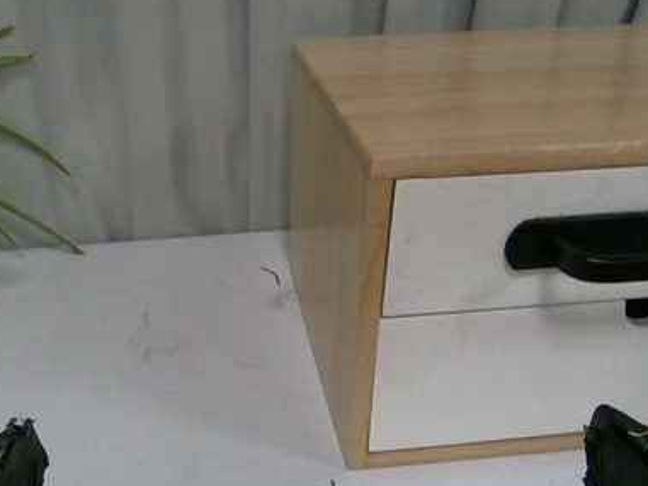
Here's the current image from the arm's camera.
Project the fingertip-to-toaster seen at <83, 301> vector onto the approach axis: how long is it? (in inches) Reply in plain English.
I'd need a view that shows the toaster, and this one doesn't.

Quick one: depth of the drawer seen at <456, 238>? (in inches) Reply in plain English.
Its depth is about 13.7 in.

